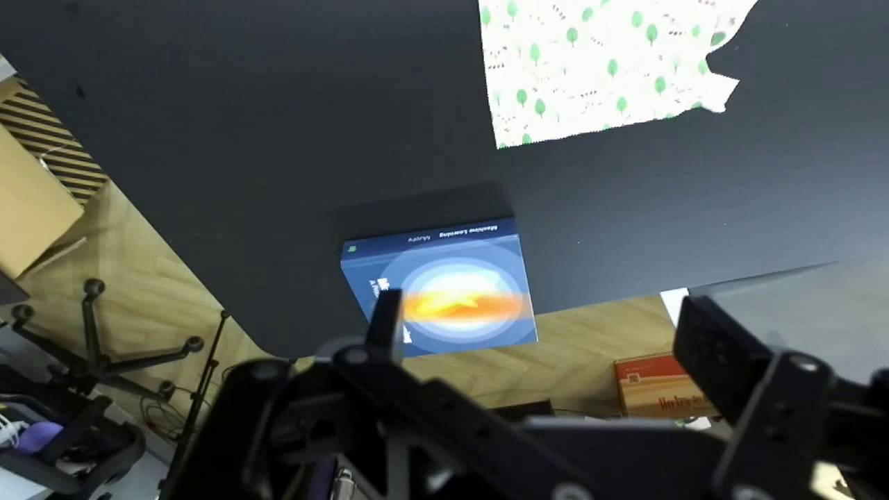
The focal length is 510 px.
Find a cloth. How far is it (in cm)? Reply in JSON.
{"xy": [597, 68], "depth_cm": 53.3}
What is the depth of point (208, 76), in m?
0.557
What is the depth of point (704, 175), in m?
0.616
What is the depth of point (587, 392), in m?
2.078
